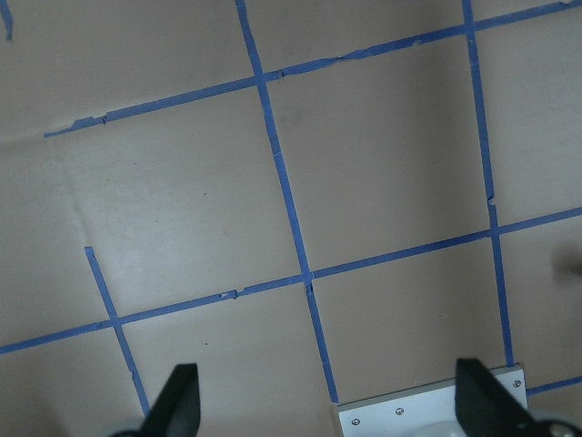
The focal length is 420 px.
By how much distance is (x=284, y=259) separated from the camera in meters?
0.517

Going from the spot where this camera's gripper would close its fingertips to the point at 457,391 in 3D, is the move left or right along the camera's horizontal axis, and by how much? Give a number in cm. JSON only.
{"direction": "right", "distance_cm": 4.4}

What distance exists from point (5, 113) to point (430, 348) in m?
0.582

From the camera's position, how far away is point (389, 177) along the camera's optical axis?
0.499 metres

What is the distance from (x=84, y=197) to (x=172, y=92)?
16.0 centimetres

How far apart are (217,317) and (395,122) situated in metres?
0.319

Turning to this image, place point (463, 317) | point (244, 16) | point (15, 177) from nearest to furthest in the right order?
point (244, 16) → point (15, 177) → point (463, 317)

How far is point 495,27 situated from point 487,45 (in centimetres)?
1.9

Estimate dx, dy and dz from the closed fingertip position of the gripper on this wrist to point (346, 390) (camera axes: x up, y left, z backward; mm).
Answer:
(-170, -59, -403)

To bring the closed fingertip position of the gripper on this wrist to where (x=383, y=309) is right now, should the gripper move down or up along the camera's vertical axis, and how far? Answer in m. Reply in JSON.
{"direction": "down", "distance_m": 0.059}

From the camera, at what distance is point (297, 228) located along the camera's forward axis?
1.669 ft

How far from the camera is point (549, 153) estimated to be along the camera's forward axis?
0.499 metres

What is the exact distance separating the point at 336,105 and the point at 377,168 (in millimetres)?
88

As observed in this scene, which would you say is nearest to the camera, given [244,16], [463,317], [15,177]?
[244,16]

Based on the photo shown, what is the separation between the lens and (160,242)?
0.506 metres

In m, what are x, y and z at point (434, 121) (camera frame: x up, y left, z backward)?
(0.111, -0.162, -0.486)

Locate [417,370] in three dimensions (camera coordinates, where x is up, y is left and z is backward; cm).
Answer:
(-20.2, -16.6, -56.0)

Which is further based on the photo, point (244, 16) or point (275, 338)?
point (275, 338)

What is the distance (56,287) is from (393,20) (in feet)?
1.640

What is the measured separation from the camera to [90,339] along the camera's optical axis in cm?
53.2

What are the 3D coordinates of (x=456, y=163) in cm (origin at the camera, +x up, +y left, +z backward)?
(6.5, -19.2, -49.8)

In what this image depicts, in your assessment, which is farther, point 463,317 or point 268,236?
point 463,317

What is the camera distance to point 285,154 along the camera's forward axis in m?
0.488

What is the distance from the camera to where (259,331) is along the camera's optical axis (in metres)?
0.538

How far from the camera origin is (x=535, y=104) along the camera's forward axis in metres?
0.485

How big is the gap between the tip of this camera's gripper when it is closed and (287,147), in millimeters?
355
